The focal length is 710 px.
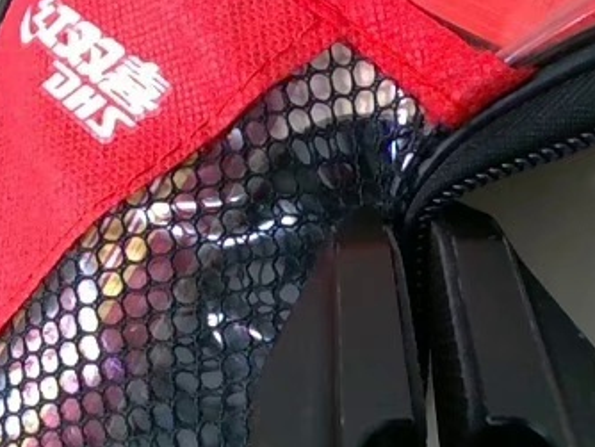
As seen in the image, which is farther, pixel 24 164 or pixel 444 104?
pixel 24 164

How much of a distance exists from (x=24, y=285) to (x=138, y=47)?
44 millimetres

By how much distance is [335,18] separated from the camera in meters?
0.094

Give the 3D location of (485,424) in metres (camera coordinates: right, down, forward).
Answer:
(0.016, 0.017, 0.062)

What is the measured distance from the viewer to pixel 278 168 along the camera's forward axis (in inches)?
3.88

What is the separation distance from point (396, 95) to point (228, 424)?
0.051 meters

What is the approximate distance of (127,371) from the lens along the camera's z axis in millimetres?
109

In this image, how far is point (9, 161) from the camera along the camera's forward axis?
123 mm

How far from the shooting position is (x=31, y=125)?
120mm

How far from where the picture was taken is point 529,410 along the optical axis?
0.203ft

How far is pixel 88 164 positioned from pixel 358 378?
6.5 cm

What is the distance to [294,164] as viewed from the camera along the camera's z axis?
0.097 metres

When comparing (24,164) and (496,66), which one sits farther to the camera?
(24,164)

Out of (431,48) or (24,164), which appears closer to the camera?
(431,48)

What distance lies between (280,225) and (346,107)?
1.9 cm

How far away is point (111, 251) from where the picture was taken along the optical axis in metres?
0.109

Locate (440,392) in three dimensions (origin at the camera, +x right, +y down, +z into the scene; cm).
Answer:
(1.5, 1.7, 7.2)

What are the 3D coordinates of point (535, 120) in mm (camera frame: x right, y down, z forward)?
(27, -12, 79)

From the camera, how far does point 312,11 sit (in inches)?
3.76
